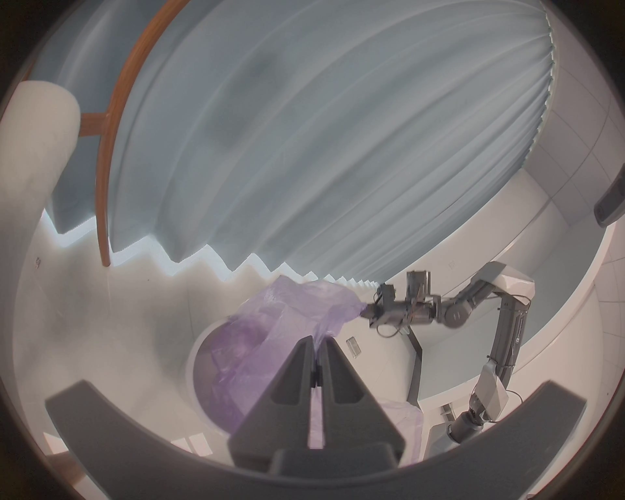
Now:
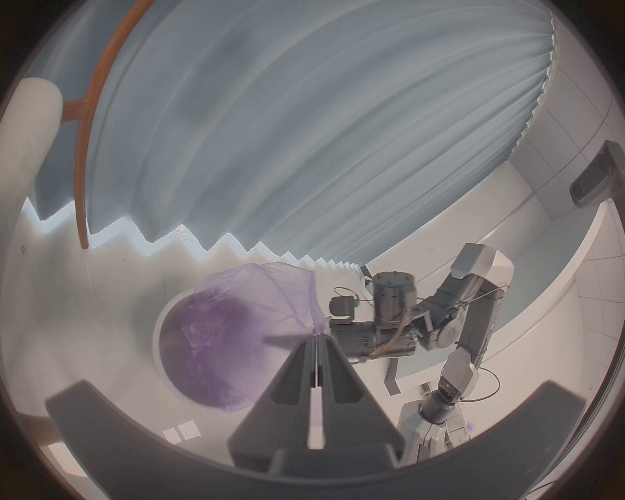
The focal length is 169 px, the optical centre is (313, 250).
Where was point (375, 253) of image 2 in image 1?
[395, 270]
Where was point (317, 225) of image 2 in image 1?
[341, 245]
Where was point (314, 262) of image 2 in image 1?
[335, 281]
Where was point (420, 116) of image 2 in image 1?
[442, 133]
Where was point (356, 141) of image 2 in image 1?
[381, 162]
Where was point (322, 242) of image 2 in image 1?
[344, 262]
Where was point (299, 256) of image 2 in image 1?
[322, 276]
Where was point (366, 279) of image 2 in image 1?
hidden
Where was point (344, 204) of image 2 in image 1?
[368, 224]
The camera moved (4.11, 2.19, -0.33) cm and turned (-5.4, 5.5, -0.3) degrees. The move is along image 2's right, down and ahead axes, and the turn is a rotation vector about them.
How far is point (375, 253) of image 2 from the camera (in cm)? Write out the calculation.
In image 1: (395, 270)
Lens distortion: small
Corrected for the turn = (395, 270) rotated by (5.4, -5.5, 0.3) degrees = (375, 254)
Disparity in y = 254 - 253 = 1 px, too small to triangulate
Depth ≈ 207.6 cm
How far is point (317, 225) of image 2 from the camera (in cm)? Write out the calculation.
In image 1: (341, 245)
Lens distortion: small
Corrected for the turn = (341, 245) rotated by (5.4, -5.5, 0.3) degrees = (325, 229)
Disparity in x = 325 - 317 = 8 px, too small to triangulate
Depth ≈ 85.7 cm
